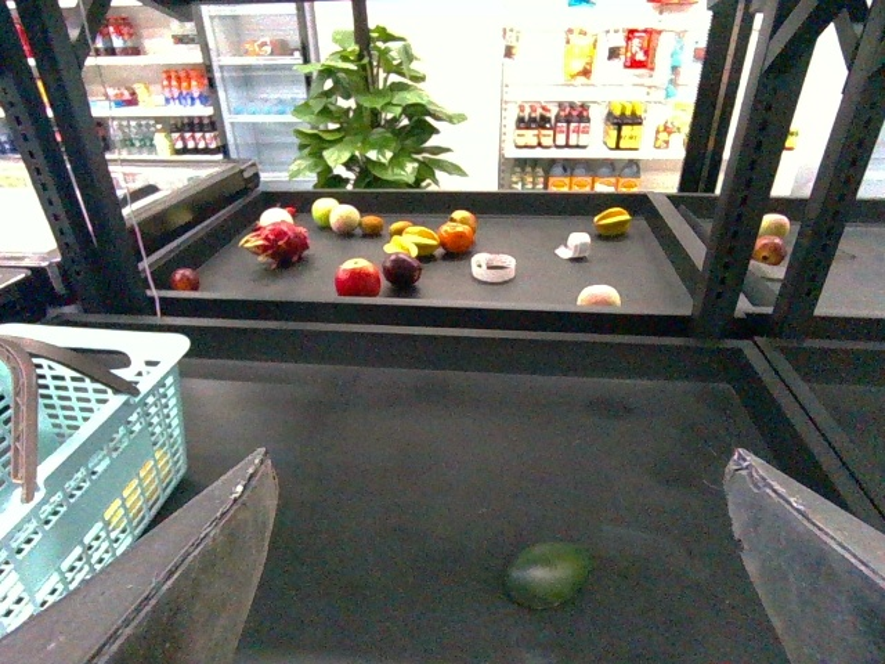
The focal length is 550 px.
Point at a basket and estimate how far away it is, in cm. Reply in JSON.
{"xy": [108, 464], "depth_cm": 52.2}
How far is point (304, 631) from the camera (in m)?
0.525
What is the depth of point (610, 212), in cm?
140.6
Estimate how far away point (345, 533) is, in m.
0.624
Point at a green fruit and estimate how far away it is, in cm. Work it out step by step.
Pixel: (548, 573)
Edges: (506, 575), (587, 575)
Span in the image = 587 - 506 = 81 px
True span ≈ 7.8 cm
Distance = focal length × true span / span in the image = 550 × 7.8 / 81 = 53.0 cm
